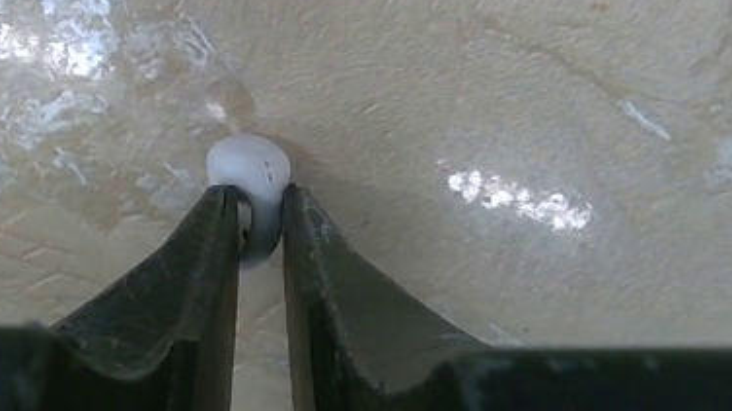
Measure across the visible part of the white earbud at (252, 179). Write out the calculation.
Real size ≈ 2.3 cm
Edges: (235, 136), (277, 242)
Size in pixels = √((277 − 235)² + (242 − 136)²) = 114 px
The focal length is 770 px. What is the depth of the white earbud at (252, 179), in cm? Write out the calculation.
Depth = focal length × real size ÷ size in pixels = 770 × 2.3 ÷ 114 = 15.5 cm
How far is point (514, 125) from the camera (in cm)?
15.3
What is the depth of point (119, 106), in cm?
16.0
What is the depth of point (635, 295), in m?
0.160
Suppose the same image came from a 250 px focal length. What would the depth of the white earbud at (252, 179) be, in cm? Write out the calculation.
Depth = focal length × real size ÷ size in pixels = 250 × 2.3 ÷ 114 = 5.0 cm
